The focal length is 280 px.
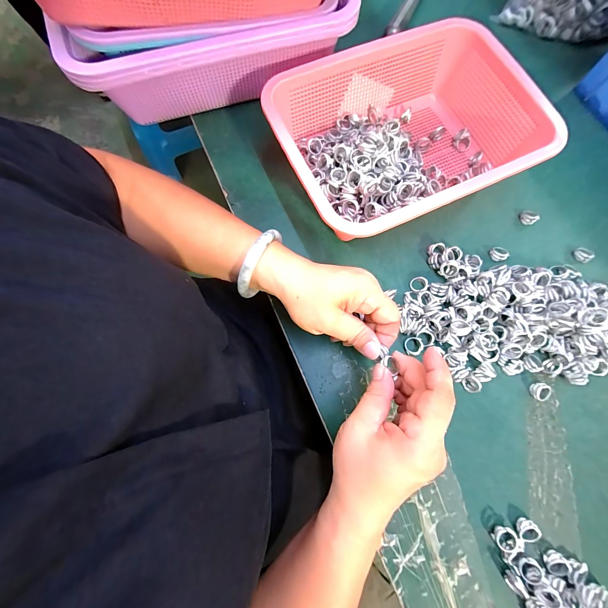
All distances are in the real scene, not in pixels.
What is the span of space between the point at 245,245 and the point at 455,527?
31.1 centimetres

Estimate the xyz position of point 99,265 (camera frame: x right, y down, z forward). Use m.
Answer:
(-0.116, -0.022, 0.161)

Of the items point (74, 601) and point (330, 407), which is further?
point (330, 407)

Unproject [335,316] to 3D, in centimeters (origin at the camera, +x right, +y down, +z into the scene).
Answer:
(2.5, 0.9, 22.1)

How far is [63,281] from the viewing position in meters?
0.145

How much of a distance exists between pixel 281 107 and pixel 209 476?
0.335 meters

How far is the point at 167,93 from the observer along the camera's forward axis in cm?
29.9

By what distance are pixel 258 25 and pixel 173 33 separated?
0.081 metres

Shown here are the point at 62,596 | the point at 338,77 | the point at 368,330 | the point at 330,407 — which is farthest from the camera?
the point at 338,77

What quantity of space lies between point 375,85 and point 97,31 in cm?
28.1

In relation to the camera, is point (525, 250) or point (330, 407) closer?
point (330, 407)

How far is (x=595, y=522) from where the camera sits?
0.252m

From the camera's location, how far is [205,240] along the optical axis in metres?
0.249

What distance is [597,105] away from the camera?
0.368 metres

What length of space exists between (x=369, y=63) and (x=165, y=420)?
0.390m

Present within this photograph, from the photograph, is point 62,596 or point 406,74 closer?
point 62,596

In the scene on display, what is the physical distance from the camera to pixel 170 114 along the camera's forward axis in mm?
337

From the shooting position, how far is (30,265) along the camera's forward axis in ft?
0.450

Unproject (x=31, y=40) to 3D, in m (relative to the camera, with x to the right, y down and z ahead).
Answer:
(-1.221, -1.179, 1.270)

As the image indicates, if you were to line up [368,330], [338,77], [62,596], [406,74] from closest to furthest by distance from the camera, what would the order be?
1. [62,596]
2. [368,330]
3. [338,77]
4. [406,74]

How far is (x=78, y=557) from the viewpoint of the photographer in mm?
119

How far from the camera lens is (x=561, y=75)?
397 mm

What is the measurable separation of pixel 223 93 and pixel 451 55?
0.894ft
